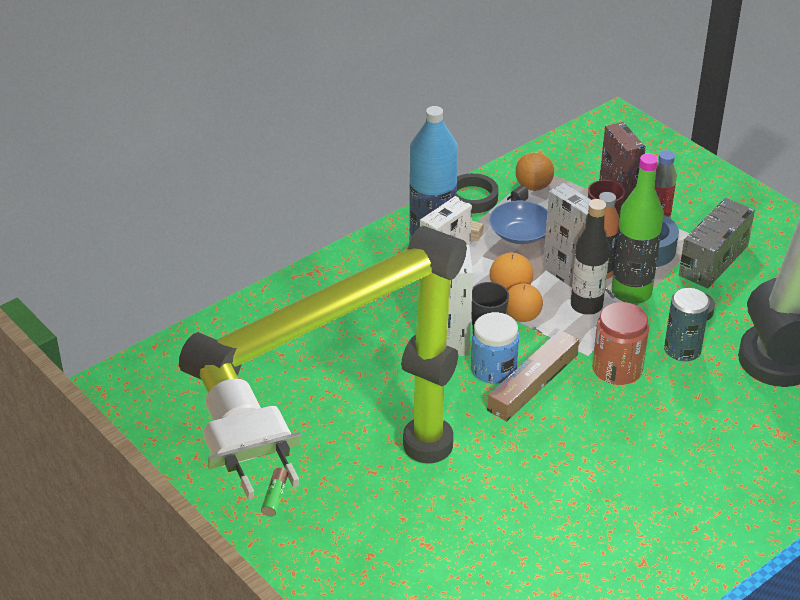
> Can you tell how far the bottle seen at <638, 238> is from the camera?
Its depth is about 2.79 metres.
> I'm trying to tell which is farther from the camera, the charger seen at <519, 194> or the jar seen at <494, 347>.
The charger, it's more distant.
> Is the spot at pixel <398, 391> more distant from the camera than 1.4 metres? Return a boolean.
true
> Is the spot at pixel <521, 136> nearer to the point the photo was taken from than the spot at pixel <440, 412>? Return a boolean.
false
> So is the box seen at <716, 242> further from the camera than 2 metres, would you say? Return a boolean.
true
